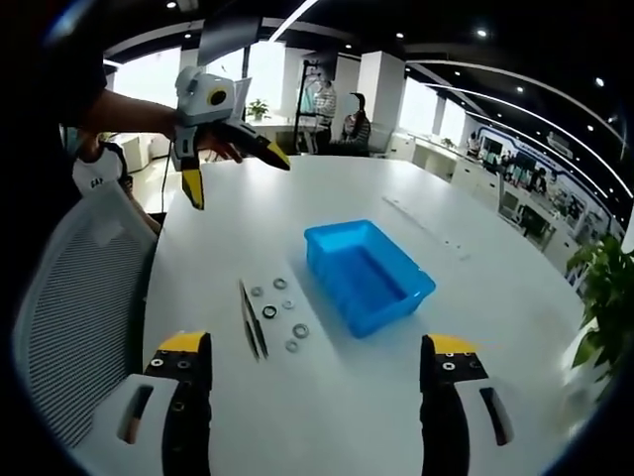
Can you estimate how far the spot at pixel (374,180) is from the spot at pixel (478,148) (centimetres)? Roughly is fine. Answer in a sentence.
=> Measured in 3D, the distance from the spot at pixel (478,148) to the spot at pixel (374,180) is 494 cm.
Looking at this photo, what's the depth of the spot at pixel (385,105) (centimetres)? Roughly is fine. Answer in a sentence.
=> In camera coordinates, the spot at pixel (385,105) has a depth of 360 cm.
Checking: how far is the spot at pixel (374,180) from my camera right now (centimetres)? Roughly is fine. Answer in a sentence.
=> From the lens, the spot at pixel (374,180) is about 71 cm away.
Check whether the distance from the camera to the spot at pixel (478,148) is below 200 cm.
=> no
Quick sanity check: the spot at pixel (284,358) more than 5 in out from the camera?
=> yes
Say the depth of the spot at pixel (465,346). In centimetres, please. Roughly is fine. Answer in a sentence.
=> Seen from the camera, the spot at pixel (465,346) lies at a depth of 8 cm.
